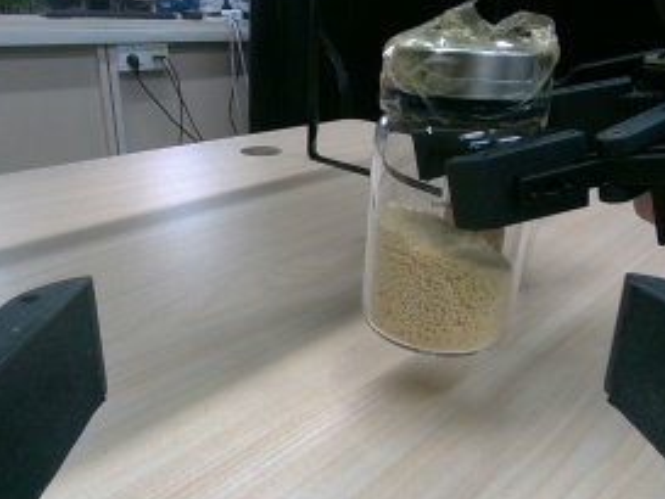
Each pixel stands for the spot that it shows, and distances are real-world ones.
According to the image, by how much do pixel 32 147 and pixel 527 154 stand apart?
1.691 metres

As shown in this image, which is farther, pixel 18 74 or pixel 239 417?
pixel 18 74

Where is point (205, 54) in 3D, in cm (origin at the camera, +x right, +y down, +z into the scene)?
(-44.5, -68.2, 183.6)

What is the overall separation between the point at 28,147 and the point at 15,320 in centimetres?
172.6

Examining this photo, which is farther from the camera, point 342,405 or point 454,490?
point 342,405

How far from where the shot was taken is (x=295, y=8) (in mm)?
1503

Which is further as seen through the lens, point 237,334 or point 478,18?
point 237,334

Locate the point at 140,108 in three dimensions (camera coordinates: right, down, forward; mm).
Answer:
(-639, -469, 1729)

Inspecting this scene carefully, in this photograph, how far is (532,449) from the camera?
0.673 feet

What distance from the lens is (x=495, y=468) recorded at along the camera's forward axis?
196mm

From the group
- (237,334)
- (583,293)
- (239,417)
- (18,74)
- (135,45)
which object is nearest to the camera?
(239,417)

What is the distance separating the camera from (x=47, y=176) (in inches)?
19.76

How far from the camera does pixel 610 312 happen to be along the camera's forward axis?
1.001 feet

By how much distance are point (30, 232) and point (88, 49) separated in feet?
4.640

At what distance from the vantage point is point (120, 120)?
167.0cm

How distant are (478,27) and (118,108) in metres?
1.694

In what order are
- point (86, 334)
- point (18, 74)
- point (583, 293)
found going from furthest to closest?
1. point (18, 74)
2. point (583, 293)
3. point (86, 334)

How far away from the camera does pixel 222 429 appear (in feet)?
0.676

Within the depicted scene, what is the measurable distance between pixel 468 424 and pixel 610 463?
52mm

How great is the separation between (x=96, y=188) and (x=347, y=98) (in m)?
1.145

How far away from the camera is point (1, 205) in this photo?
42.7 centimetres

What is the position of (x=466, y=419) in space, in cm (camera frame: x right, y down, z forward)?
(5.5, 7.0, 21.8)

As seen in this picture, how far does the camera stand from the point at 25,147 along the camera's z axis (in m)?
1.517
